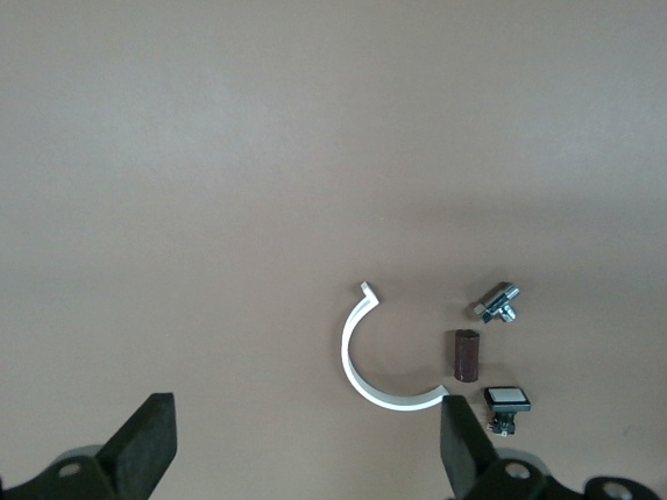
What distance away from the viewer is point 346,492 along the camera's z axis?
2.063 ft

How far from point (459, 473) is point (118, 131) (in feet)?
1.801

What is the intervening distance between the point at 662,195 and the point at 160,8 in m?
0.638

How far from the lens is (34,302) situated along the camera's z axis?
1.929ft

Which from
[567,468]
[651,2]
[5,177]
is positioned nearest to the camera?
[651,2]

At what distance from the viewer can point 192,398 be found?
60.8 cm

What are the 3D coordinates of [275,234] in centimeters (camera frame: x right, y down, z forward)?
(-7.2, -2.0, 56.3)

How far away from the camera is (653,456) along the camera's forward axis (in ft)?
1.994

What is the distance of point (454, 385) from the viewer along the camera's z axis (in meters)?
0.594

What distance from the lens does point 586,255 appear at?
1.830ft

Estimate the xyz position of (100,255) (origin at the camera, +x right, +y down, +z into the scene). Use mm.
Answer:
(-296, 7, 573)

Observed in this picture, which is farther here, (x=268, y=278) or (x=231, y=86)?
(x=268, y=278)

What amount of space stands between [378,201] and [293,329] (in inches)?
7.76

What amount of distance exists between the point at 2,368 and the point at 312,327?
42.4 centimetres

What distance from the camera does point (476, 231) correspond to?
55.6 cm

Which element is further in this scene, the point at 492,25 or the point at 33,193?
the point at 33,193

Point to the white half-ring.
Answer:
(352, 373)

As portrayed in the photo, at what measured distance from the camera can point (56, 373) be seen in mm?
606
